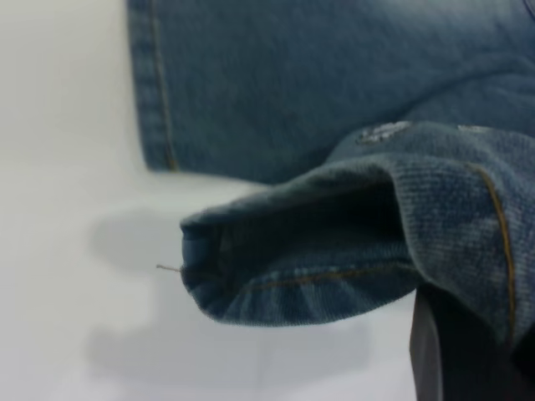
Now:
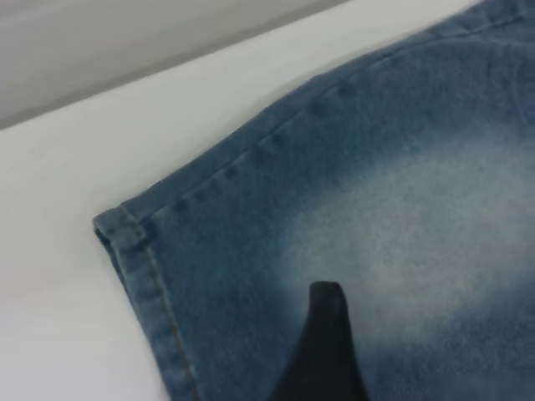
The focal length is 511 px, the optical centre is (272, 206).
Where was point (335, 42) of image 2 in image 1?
out of view
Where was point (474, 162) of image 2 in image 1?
out of view
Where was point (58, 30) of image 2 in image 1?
out of view
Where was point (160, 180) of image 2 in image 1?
out of view
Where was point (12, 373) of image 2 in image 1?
out of view
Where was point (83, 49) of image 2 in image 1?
out of view
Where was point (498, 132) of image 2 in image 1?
out of view
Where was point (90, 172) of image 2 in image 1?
out of view
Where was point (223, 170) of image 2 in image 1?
out of view
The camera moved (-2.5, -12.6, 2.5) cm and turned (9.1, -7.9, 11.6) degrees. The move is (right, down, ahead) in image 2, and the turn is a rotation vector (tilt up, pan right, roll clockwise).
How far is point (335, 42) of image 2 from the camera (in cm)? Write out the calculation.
In image 1: out of view, so can't triangulate
Estimated depth ≈ 35.1 cm
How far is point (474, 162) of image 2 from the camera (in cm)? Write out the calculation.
In image 1: out of view, so can't triangulate
Estimated depth ≈ 31.9 cm
